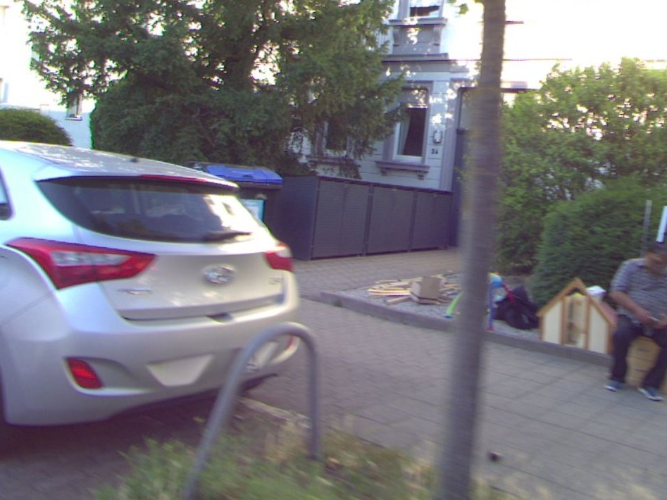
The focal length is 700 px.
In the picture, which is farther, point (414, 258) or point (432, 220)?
point (432, 220)

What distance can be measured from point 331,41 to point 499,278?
32.4 feet

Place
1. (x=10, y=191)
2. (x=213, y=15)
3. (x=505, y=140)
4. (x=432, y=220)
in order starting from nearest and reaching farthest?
(x=505, y=140) < (x=10, y=191) < (x=213, y=15) < (x=432, y=220)

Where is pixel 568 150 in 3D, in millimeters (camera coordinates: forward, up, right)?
(8880, 1280, 3136)

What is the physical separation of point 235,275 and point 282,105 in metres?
8.06

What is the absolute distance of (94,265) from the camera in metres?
3.43

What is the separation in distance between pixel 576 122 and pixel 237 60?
751cm

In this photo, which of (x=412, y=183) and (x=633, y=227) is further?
(x=412, y=183)

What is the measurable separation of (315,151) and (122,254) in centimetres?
1192

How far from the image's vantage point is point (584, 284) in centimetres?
713

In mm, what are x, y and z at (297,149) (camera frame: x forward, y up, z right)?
(16595, 2286, -790)

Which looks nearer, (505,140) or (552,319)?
(505,140)

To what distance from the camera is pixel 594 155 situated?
879 centimetres

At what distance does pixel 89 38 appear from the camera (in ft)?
38.2

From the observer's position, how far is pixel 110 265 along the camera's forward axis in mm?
3545

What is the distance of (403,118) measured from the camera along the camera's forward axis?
15.7 m

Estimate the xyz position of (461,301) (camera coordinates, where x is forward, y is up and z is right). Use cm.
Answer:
(838, -60, 157)

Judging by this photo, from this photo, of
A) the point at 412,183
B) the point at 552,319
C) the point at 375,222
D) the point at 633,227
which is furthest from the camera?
the point at 412,183

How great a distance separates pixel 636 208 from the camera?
738cm

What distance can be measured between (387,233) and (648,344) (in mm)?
8094

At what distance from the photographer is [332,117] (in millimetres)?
13541

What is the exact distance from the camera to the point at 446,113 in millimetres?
16016

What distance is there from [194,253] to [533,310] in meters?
5.01
